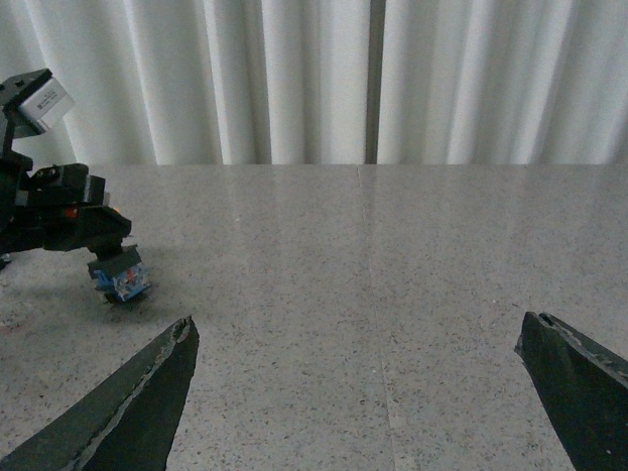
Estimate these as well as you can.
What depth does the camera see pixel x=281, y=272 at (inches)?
About 15.6 in
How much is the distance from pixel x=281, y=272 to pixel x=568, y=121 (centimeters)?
About 56.1 cm
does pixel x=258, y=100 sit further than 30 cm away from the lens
Yes
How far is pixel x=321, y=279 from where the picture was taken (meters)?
About 0.387 m
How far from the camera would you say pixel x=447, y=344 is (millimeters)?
About 312 mm
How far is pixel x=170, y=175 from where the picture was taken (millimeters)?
About 624 mm
